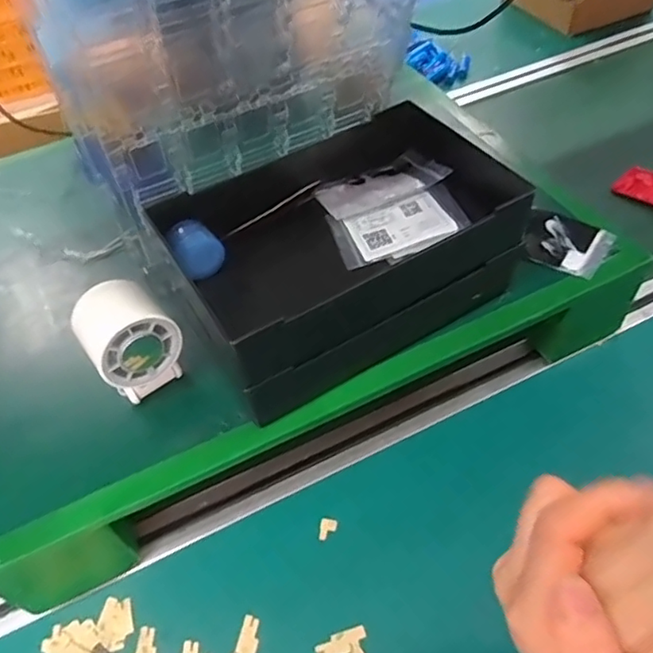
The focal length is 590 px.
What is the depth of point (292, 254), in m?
0.453
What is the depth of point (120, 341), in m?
0.420
